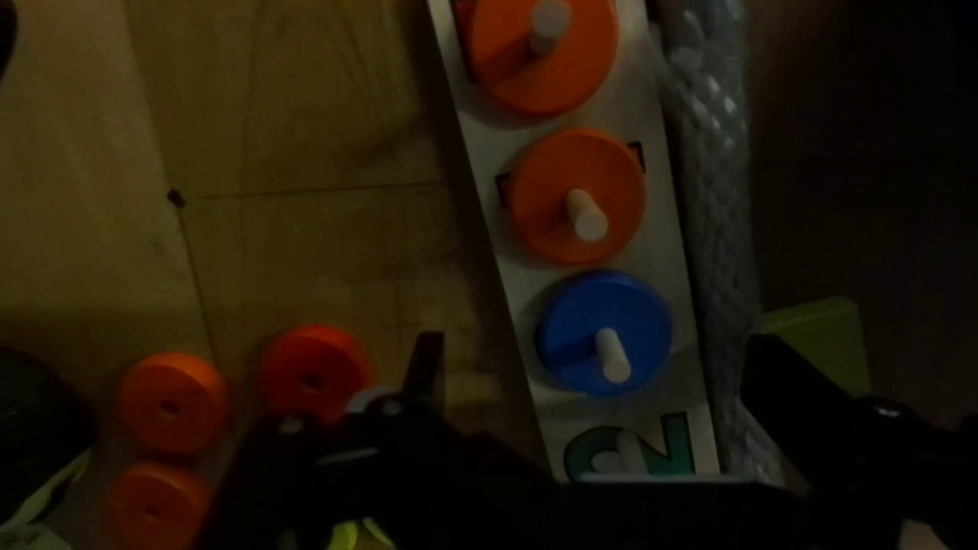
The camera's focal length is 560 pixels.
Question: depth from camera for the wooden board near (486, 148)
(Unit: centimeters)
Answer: Its depth is about 15.4 centimeters.

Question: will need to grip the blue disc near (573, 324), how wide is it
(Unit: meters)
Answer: Best guess: 0.038 meters.

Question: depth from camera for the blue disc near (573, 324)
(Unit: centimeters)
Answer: Its depth is about 15.8 centimeters.

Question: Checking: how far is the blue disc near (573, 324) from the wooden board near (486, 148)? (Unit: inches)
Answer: Approximately 2.2 inches.

